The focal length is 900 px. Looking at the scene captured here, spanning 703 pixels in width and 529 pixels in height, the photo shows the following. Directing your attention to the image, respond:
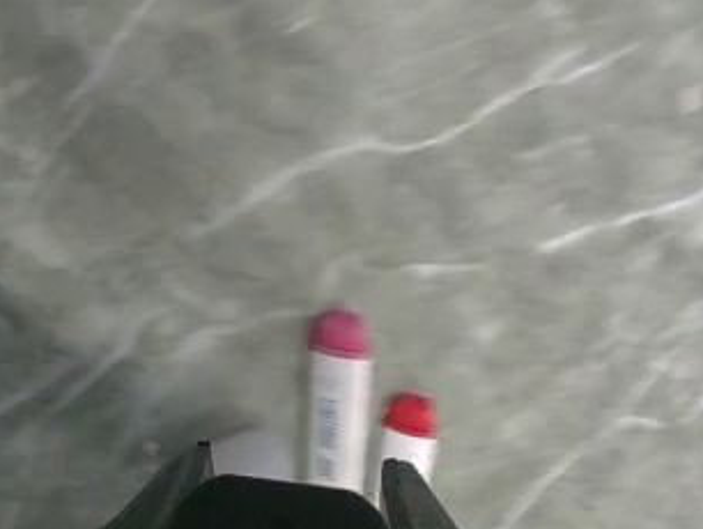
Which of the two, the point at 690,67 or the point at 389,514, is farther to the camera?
the point at 690,67

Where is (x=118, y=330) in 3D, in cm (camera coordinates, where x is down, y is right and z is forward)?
(1.2, -4.3, 16.7)

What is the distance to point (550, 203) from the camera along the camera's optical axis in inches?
9.25

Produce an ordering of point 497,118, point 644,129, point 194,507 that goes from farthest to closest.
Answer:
point 644,129 → point 497,118 → point 194,507

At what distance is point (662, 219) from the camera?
0.270 meters

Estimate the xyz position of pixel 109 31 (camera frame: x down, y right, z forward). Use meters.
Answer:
(-0.038, -0.040, 0.151)

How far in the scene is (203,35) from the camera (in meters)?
0.162

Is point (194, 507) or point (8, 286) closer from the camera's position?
point (194, 507)

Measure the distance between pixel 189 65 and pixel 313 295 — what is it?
2.21 inches

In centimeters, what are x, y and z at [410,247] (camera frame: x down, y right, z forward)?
(-0.4, 1.3, 20.8)

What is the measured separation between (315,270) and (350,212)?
1.4cm

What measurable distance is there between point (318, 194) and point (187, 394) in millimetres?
49

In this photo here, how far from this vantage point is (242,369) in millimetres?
187

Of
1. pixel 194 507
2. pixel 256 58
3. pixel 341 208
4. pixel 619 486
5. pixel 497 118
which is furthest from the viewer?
pixel 619 486

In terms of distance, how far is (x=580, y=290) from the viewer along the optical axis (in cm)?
25.5

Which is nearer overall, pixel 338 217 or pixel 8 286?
pixel 8 286

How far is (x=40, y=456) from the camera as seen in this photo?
0.536ft

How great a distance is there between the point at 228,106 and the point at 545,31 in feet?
0.280

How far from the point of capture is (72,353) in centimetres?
16.2

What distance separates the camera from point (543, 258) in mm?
240

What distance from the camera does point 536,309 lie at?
9.61 inches

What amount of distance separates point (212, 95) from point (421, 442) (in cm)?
9.9
